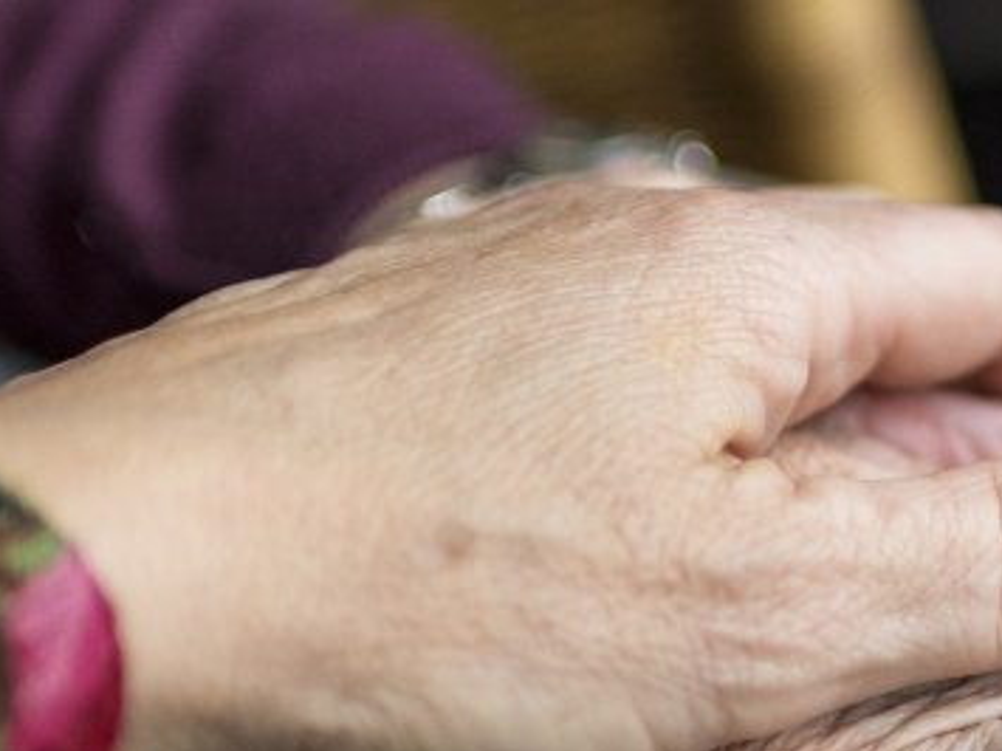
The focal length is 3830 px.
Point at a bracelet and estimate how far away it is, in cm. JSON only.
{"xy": [571, 162], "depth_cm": 47.2}
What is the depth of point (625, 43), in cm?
59.4
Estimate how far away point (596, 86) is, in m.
0.605
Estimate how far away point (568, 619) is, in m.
0.356
